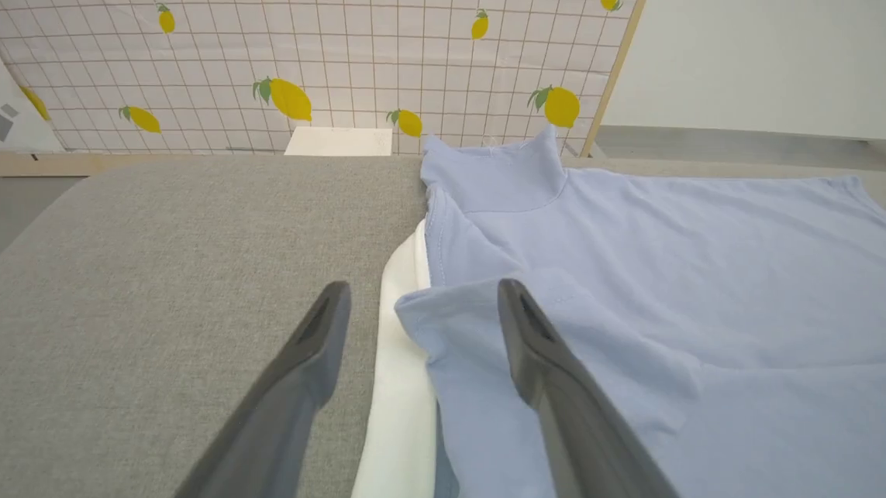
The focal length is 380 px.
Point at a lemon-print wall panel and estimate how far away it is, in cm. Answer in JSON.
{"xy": [349, 61], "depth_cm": 71.8}
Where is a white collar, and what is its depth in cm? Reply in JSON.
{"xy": [394, 403], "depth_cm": 19.5}
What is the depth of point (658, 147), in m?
1.046
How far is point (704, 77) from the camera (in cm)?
90.5
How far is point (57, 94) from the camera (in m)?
0.740
